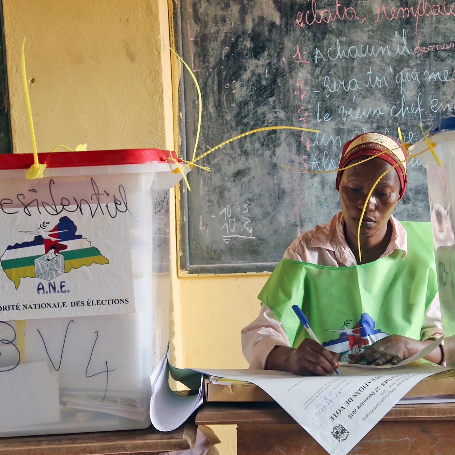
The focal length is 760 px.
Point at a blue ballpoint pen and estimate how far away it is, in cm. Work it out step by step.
Pixel: (306, 325)
Edge pixels: (293, 305), (338, 374)
Span in pixels = sqrt((338 - 293)^2 + (374 - 305)^2) = 82 px
Real span ≈ 16.1 cm
Distance from the camera = focal length * real span / span in pixels = 760 * 16.1 / 82 = 149.2 cm
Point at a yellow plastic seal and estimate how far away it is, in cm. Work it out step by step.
Pixel: (35, 166)
Edge pixels: (21, 40), (37, 177)
Span in pixels = sqrt((37 - 21)^2 + (177 - 40)^2) = 138 px
Real span ≈ 18.6 cm
Distance from the camera = focal length * real span / span in pixels = 760 * 18.6 / 138 = 102.4 cm
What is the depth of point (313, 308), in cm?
167.3
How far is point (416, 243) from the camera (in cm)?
173.9
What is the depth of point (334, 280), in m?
1.68
